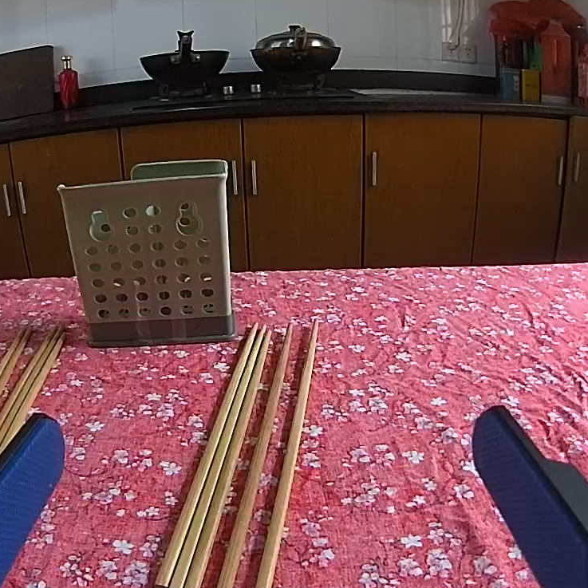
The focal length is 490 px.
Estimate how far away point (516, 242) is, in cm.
166.3
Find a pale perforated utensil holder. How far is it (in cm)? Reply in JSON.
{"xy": [148, 235], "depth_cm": 37.6}
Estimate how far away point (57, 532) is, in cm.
22.4
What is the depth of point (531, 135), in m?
1.51
